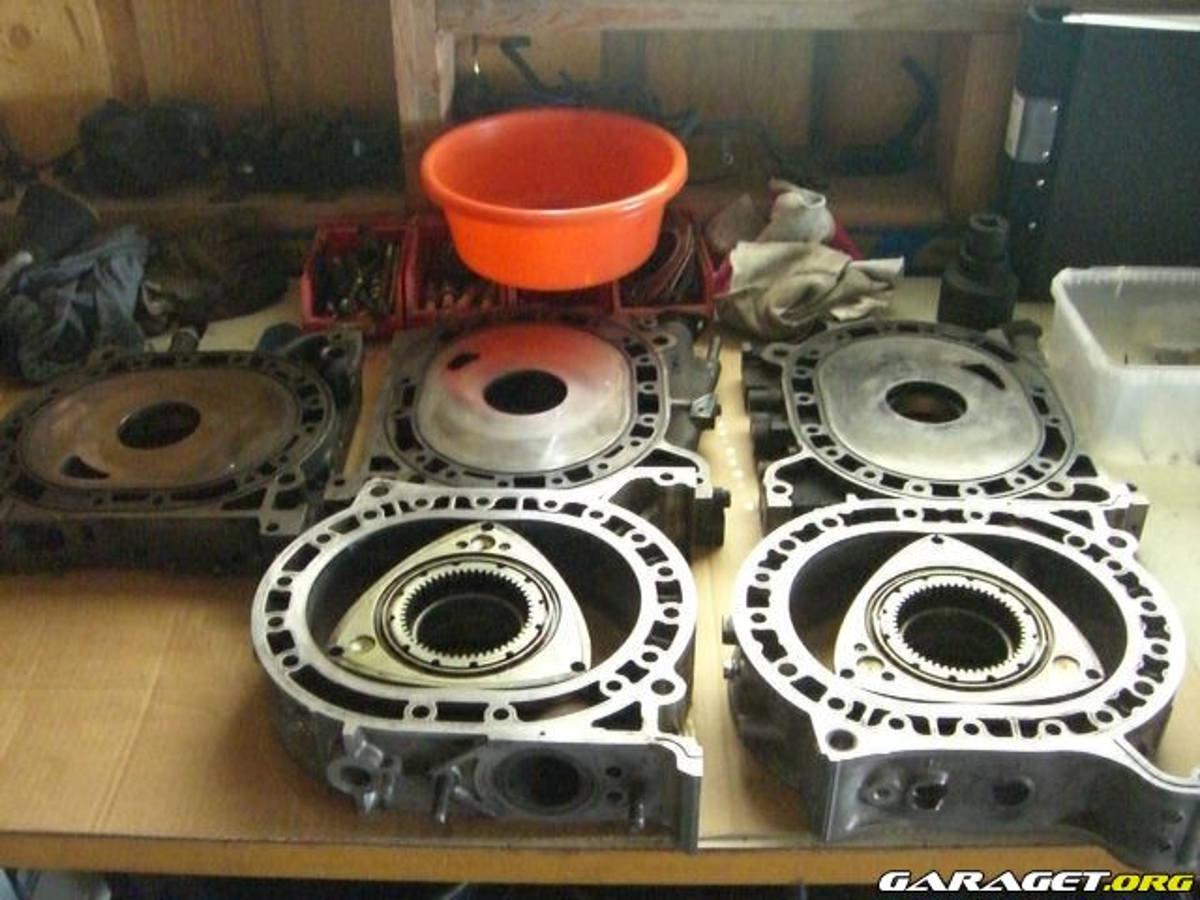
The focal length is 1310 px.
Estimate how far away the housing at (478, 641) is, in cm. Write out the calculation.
Edges: (252, 647), (695, 647)
Actual span ≈ 32.6 cm
Span in pixels = 695 - 252 = 443 px
Depth = focal length * actual span / span in pixels = 1310 * 32.6 / 443 = 96.4 cm
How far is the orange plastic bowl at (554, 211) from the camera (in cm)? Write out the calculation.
Edges: (419, 176), (688, 176)
Actual span ≈ 29.1 cm
Span in pixels = 688 - 419 = 269 px
Depth = focal length * actual span / span in pixels = 1310 * 29.1 / 269 = 141.7 cm
